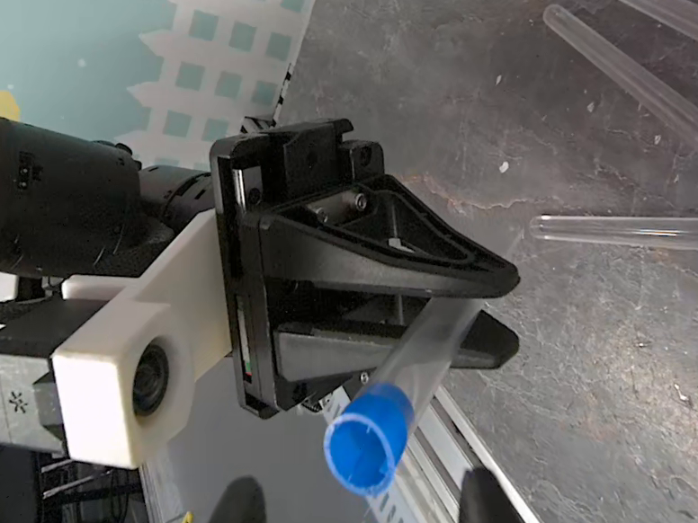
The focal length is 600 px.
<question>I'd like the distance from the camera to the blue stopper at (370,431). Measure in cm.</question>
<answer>It's about 13.0cm away.</answer>
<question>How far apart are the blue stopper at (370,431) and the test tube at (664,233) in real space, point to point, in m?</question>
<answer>I'd say 0.243m.</answer>
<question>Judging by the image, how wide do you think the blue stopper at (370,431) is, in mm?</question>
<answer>The blue stopper at (370,431): about 16mm.</answer>
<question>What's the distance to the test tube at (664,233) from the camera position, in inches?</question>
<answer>It's roughly 12.3in from the lens.</answer>
